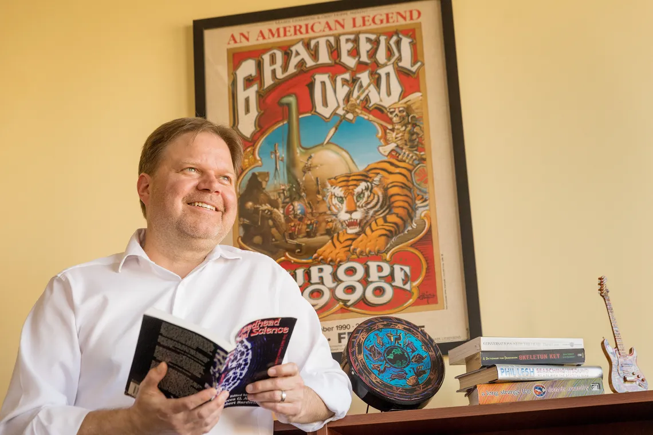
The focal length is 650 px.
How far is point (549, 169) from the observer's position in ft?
6.89

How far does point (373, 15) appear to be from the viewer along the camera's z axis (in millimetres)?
2297

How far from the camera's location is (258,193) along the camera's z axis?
2.16m

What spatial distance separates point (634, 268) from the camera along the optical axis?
1978mm

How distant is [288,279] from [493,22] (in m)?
1.21

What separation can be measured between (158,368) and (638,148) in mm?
1660

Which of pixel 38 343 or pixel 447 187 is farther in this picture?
pixel 447 187

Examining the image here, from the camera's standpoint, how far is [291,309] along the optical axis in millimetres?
1614

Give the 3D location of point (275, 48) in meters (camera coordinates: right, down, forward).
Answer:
(-0.18, -0.60, 2.31)

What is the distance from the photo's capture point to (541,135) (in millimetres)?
2133

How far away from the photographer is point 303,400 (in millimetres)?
1374

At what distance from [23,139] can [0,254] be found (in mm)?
426

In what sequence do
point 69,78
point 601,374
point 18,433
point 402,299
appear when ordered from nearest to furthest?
1. point 18,433
2. point 601,374
3. point 402,299
4. point 69,78

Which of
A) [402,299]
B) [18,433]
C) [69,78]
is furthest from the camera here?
[69,78]

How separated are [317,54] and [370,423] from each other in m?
1.30

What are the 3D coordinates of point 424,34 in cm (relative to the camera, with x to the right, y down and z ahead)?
(34, -63, 225)

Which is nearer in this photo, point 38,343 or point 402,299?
point 38,343

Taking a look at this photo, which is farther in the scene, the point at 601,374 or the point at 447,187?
the point at 447,187

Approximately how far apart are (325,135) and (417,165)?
322 millimetres

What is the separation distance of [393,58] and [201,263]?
104cm

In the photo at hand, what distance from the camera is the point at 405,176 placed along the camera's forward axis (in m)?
2.12

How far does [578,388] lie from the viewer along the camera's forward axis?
1619 millimetres

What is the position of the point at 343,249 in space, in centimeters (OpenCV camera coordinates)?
(5, 10, 208)
